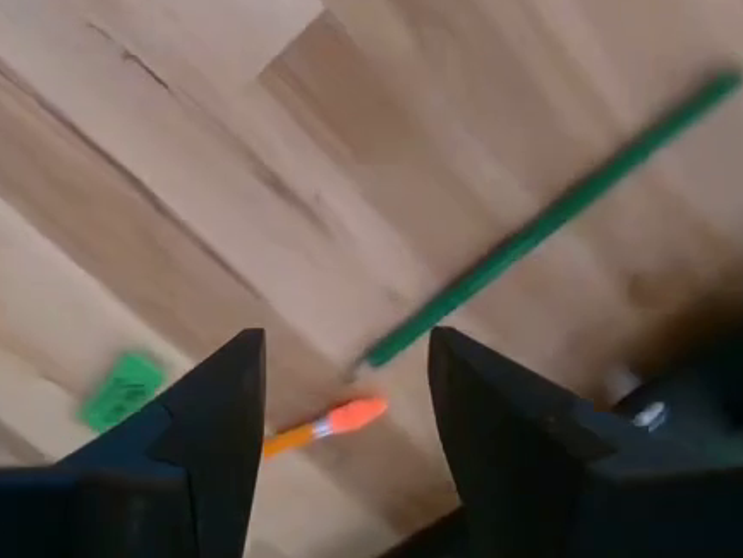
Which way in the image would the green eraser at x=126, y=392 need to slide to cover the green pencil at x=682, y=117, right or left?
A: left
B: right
B
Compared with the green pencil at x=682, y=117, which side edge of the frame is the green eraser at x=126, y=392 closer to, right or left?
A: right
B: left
B
